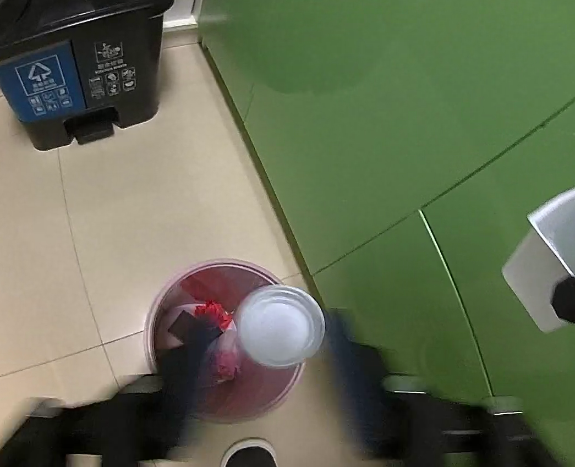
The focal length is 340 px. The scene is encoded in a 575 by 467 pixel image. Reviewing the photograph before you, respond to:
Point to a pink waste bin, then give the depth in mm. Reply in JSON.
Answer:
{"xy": [157, 305], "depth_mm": 369}

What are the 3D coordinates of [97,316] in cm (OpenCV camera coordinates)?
(-38.8, 16.9, 59.9)

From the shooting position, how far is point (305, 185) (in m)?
0.611

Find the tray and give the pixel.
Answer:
[565, 250]

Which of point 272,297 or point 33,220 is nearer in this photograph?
point 272,297

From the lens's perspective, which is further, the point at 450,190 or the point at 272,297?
the point at 450,190

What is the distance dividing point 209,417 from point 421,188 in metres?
0.364

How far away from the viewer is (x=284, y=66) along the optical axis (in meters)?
0.537

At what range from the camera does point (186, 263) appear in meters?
0.692

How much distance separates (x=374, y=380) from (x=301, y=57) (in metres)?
0.514

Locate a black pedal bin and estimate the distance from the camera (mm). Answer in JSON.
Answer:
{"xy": [75, 47], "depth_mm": 451}

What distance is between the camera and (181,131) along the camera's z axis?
79.5 cm

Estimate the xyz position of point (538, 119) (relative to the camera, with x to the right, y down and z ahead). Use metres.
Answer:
(0.209, -0.094, 0.210)

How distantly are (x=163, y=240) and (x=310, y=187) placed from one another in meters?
0.337

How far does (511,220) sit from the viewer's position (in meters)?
0.268

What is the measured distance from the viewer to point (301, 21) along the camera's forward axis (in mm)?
445

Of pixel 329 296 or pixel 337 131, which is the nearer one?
pixel 337 131

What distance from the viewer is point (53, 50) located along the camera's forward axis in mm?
429

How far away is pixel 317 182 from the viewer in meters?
0.568

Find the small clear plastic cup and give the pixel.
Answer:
[280,327]

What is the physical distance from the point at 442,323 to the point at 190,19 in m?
0.995
